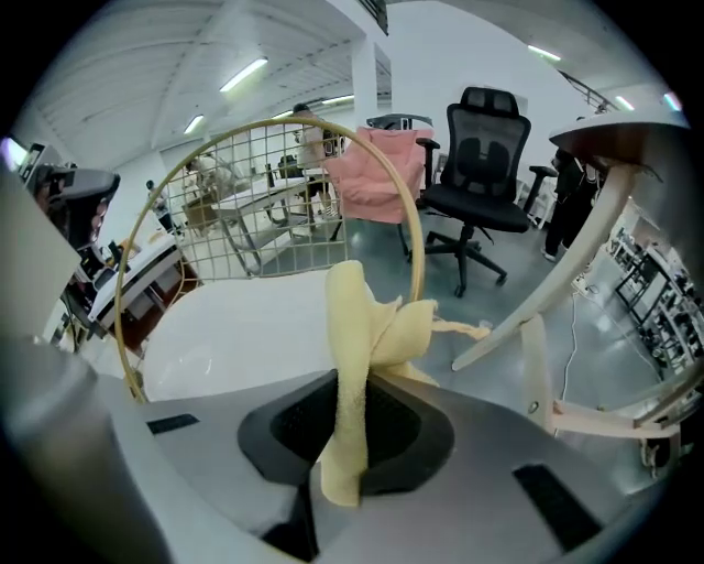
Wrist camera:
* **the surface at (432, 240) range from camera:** 1266 millimetres
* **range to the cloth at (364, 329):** 98 millimetres
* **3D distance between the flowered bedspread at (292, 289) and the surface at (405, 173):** Not in the image
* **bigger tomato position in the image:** Not in view
